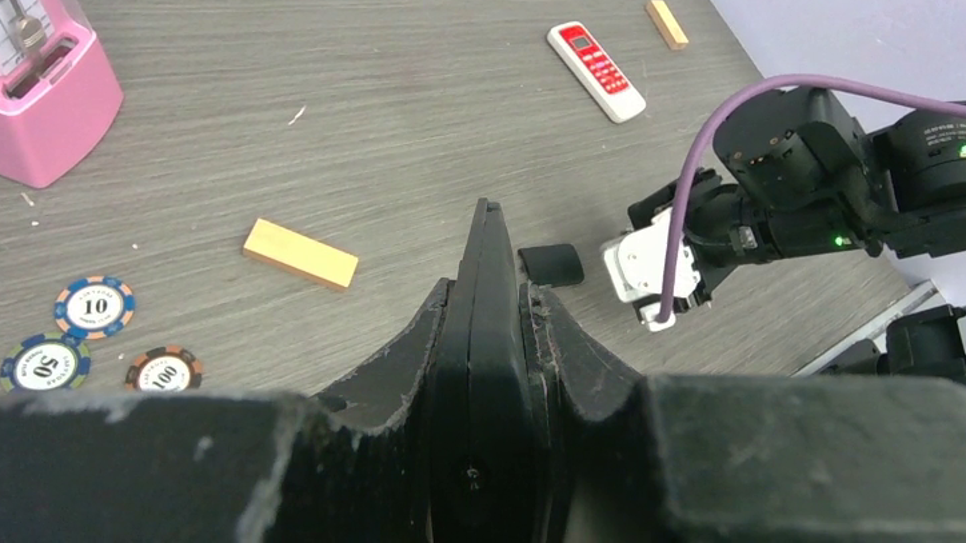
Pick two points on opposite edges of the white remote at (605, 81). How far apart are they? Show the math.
Actual size ≈ 13.4 cm
Opposite edges: (560, 25), (633, 117)
Size in pixels = √((633 - 560)² + (117 - 25)²) = 117 px
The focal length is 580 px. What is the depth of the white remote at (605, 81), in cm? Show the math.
Distance = focal length · actual size / size in pixels = 580 · 13.4 / 117 = 66.4 cm
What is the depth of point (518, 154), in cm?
55.7
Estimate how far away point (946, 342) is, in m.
0.48
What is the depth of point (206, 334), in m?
0.37
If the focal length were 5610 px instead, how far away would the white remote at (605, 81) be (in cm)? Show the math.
Distance = focal length · actual size / size in pixels = 5610 · 13.4 / 117 = 642.5 cm
